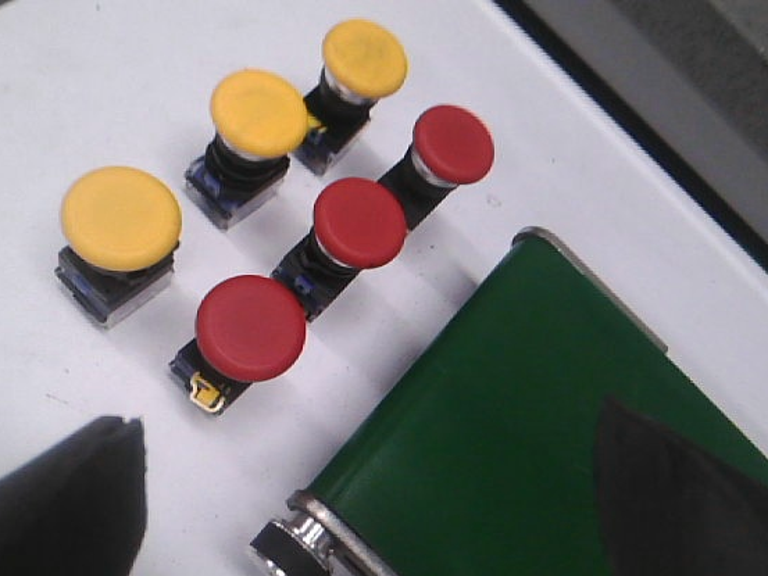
> Where does the yellow button located at x=122, y=218 sit laterally compared with the fingertips? A rough figure will do. Say it as you would aloud.
Eight centimetres to the left
> After a 26 centimetres push forward along its pointing axis, is the end effector still shy of the yellow button located at x=122, y=218? Yes or no?
No
